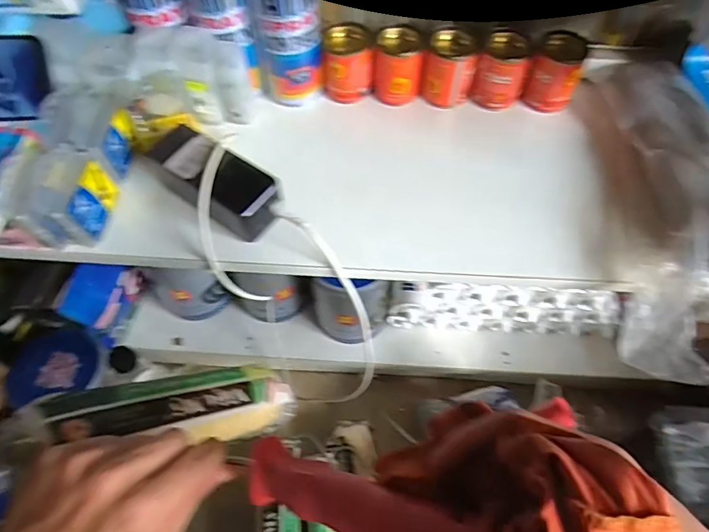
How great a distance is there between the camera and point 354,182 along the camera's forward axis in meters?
0.60

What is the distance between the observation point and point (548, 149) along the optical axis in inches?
20.95

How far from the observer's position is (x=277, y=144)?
57.0 centimetres

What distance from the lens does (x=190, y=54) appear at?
483mm

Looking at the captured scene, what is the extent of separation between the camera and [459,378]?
722 millimetres

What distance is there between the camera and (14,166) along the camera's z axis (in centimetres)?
43.7

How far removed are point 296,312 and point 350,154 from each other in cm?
27.7

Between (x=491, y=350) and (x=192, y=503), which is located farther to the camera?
(x=491, y=350)

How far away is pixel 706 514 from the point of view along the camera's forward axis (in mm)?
495

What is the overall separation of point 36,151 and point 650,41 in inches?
25.83

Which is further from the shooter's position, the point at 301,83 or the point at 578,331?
the point at 578,331

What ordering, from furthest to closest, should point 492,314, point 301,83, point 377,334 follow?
point 377,334, point 492,314, point 301,83

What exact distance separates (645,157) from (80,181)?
21.57 inches

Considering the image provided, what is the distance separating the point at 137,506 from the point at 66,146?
1.135 feet

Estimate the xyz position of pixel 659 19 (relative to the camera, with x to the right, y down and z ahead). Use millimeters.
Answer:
(338, -274, 530)

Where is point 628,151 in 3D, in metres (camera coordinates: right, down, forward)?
(0.284, -0.118, 0.496)

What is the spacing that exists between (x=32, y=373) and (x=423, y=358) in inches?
21.01

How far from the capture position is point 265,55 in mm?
518

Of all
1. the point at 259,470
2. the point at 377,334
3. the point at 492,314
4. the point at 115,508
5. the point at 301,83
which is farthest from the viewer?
the point at 377,334

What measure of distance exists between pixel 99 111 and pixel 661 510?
0.53 meters

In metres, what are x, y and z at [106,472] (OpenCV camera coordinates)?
(-0.129, 0.108, 0.249)

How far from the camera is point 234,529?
0.63m
